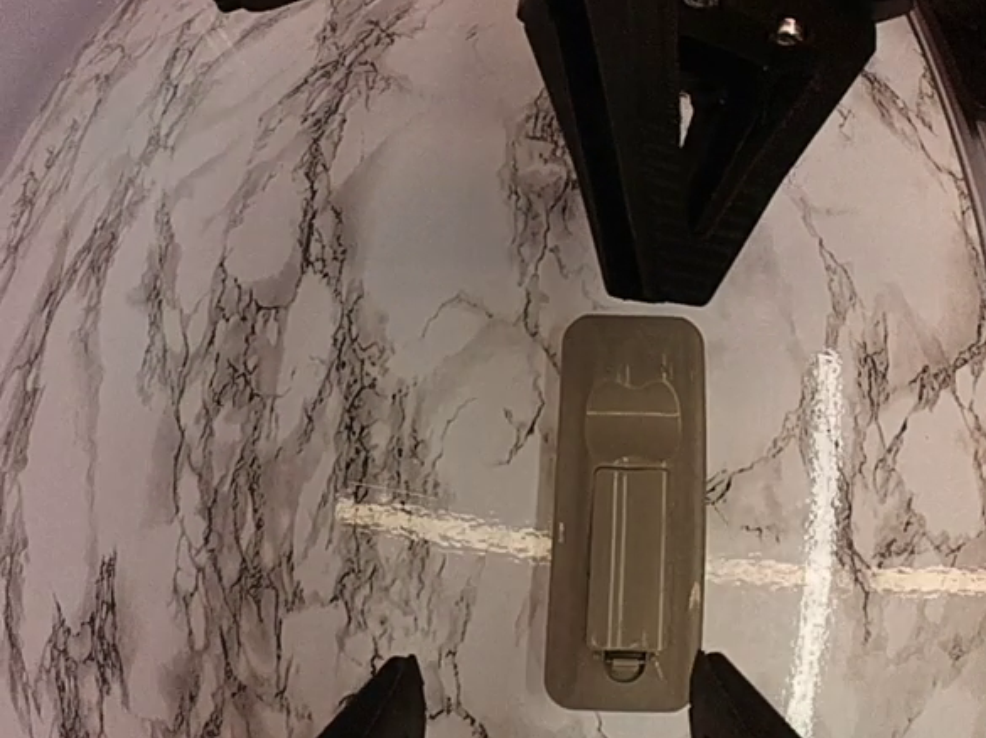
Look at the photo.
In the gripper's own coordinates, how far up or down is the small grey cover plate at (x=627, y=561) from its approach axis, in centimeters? 2.8 cm down.
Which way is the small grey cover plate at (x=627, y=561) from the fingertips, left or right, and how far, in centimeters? 2.2 cm to the right.
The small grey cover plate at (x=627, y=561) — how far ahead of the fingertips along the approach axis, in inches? 2.6 in.
